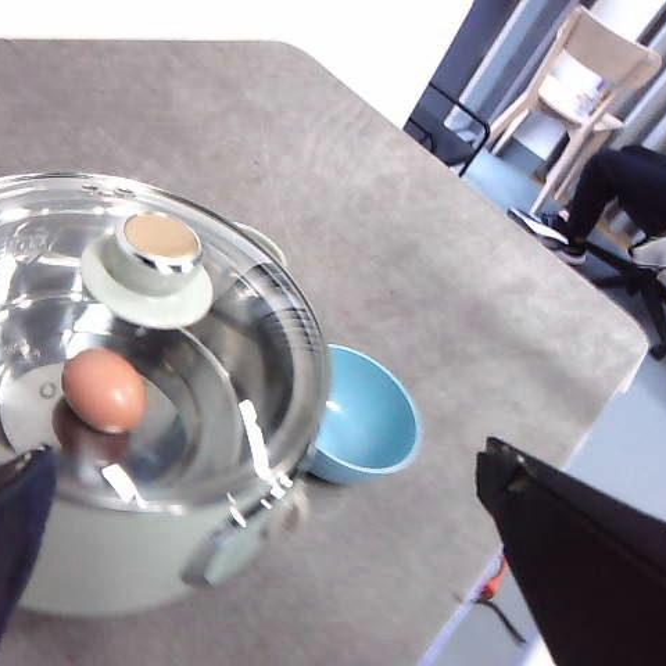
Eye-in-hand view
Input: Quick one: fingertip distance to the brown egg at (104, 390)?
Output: 260 millimetres
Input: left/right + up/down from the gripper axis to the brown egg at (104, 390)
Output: 98 millimetres to the left; 90 millimetres down
